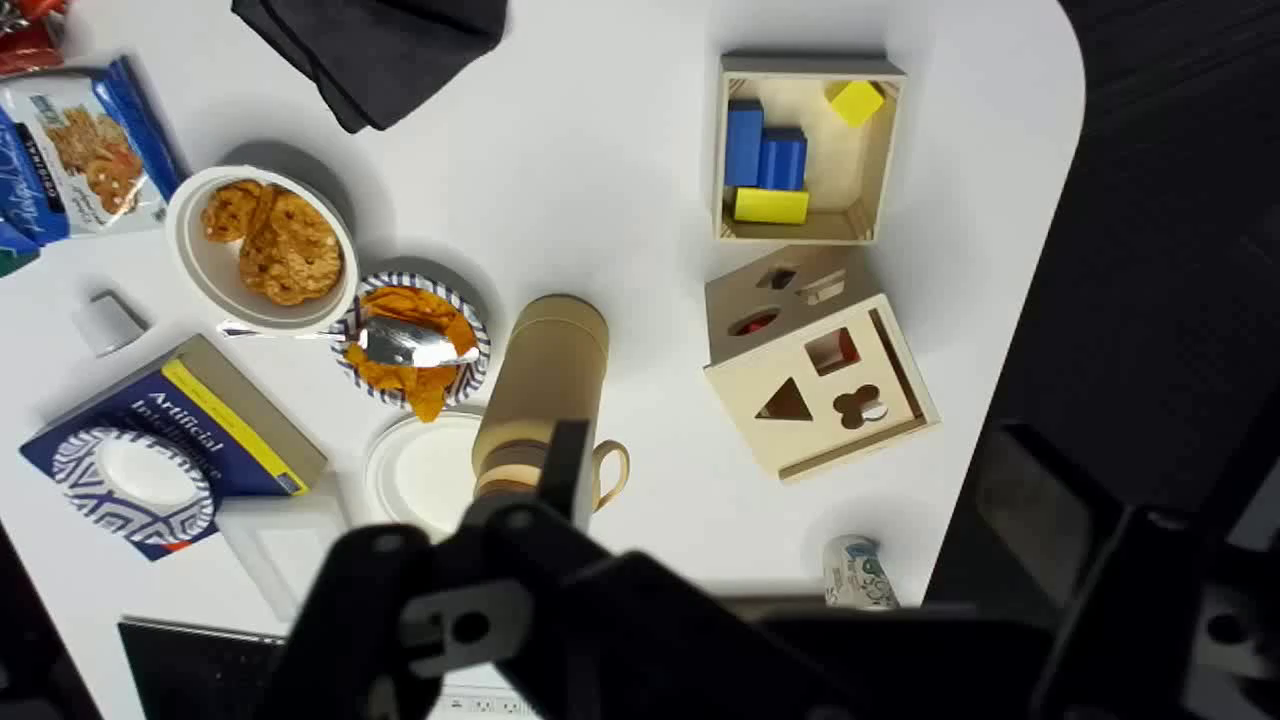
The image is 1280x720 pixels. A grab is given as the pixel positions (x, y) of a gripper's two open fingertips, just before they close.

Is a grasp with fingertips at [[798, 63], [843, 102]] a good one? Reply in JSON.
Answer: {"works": false, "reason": "too_narrow"}

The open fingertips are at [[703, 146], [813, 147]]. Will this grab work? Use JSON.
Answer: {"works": true}

